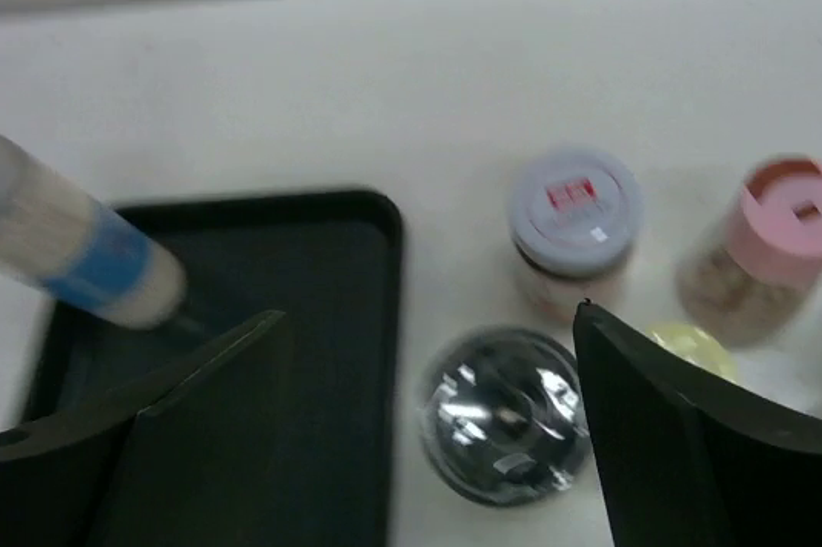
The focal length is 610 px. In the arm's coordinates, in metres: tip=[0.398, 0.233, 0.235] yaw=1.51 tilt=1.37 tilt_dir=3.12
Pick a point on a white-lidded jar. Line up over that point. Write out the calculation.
White-lidded jar: at (29, 223)
Spot straight below the gripper: (479, 395)
Gap right in the image ≈ -0.221 m
Gap up in the image ≈ 0.097 m
Image right, in the arm's axes = (cos(yaw), sin(yaw)) = (cos(1.51), sin(1.51)) = (0.061, 0.998)
Image up, in the arm's axes = (-sin(yaw), cos(yaw)) = (-0.998, 0.061)
Move = gap right × image right + gap up × image up = -0.221 × (0.061, 0.998) + 0.097 × (-0.998, 0.061) = (-0.110, -0.215) m
Goal = tip + move = (0.398, 0.233) + (-0.110, -0.215) = (0.288, 0.018) m
Length of the move = √((-0.110)² + (-0.215)²) = 0.242 m
Lined up to begin with (within 0.02 m)? 0.242 ≥ 0.02, so no
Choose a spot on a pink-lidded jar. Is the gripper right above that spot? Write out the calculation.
Pink-lidded jar: at (798, 214)
Spot straight below the gripper: (479, 395)
Gap right in the image ≈ 0.130 m
Gap up in the image ≈ 0.071 m
Image right, in the arm's axes = (cos(yaw), sin(yaw)) = (cos(1.51), sin(1.51)) = (0.061, 0.998)
Image up, in the arm's axes = (-sin(yaw), cos(yaw)) = (-0.998, 0.061)
Move = gap right × image right + gap up × image up = 0.130 × (0.061, 0.998) + 0.071 × (-0.998, 0.061) = (-0.063, 0.134) m
Goal = tip + move = (0.398, 0.233) + (-0.063, 0.134) = (0.335, 0.367) m
Length of the move = √((-0.063)² + 0.134²) = 0.148 m
Lined up (within 0.02 m)? 0.148 ≥ 0.02, so no
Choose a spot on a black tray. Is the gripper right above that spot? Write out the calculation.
Black tray: at (317, 257)
Spot straight below the gripper: (479, 395)
Gap right in the image ≈ -0.124 m
Gap up in the image ≈ 0.129 m
Image right, in the arm's axes = (cos(yaw), sin(yaw)) = (cos(1.51), sin(1.51)) = (0.061, 0.998)
Image up, in the arm's axes = (-sin(yaw), cos(yaw)) = (-0.998, 0.061)
Move = gap right × image right + gap up × image up = -0.124 × (0.061, 0.998) + 0.129 × (-0.998, 0.061) = (-0.136, -0.116) m
Goal = tip + move = (0.398, 0.233) + (-0.136, -0.116) = (0.262, 0.117) m
Length of the move = √((-0.136)² + (-0.116)²) = 0.179 m
Lined up (within 0.02 m)? 0.179 ≥ 0.02, so no
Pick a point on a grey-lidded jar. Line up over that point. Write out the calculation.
Grey-lidded jar: at (576, 200)
Spot straight below the gripper: (479, 395)
Gap right in the image ≈ 0.042 m
Gap up in the image ≈ 0.095 m
Image right, in the arm's axes = (cos(yaw), sin(yaw)) = (cos(1.51), sin(1.51)) = (0.061, 0.998)
Image up, in the arm's axes = (-sin(yaw), cos(yaw)) = (-0.998, 0.061)
Move = gap right × image right + gap up × image up = 0.042 × (0.061, 0.998) + 0.095 × (-0.998, 0.061) = (-0.092, 0.048) m
Goal = tip + move = (0.398, 0.233) + (-0.092, 0.048) = (0.306, 0.281) m
Length of the move = √((-0.092)² + 0.048²) = 0.104 m
Lined up to begin with (within 0.02 m)? 0.104 ≥ 0.02, so no
